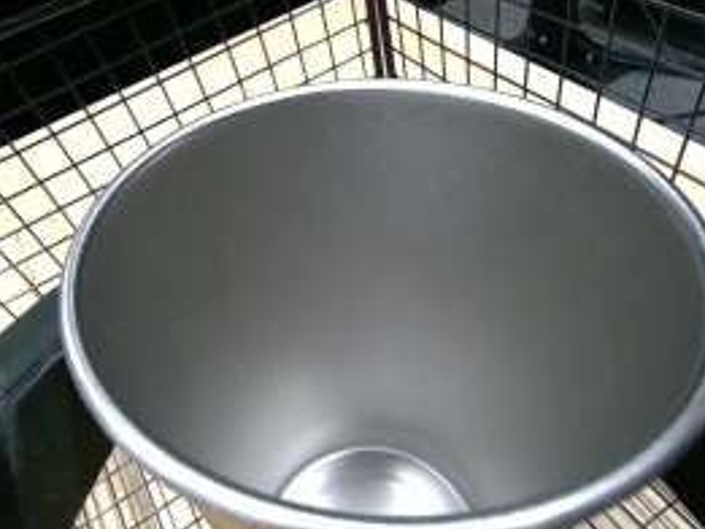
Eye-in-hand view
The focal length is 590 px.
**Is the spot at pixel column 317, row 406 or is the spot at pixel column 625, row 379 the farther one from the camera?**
Ranking the spot at pixel column 317, row 406 and the spot at pixel column 625, row 379 by depth, the farther comes out as the spot at pixel column 317, row 406.

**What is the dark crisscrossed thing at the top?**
It is a wire mesh, like the side of a wire basket or cage.

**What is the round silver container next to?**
It is next to the dark wire mesh.

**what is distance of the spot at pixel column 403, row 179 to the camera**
The depth of the spot at pixel column 403, row 179 is 11.0 centimeters.

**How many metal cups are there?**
Just one.

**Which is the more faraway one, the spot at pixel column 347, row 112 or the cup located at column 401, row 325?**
Comparing how far the spot at pixel column 347, row 112 and the cup located at column 401, row 325 are from the camera, the farther is the cup located at column 401, row 325.

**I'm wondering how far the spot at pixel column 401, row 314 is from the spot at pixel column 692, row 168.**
The spot at pixel column 401, row 314 lies at a distance from the spot at pixel column 692, row 168 of about 25.2 centimeters.

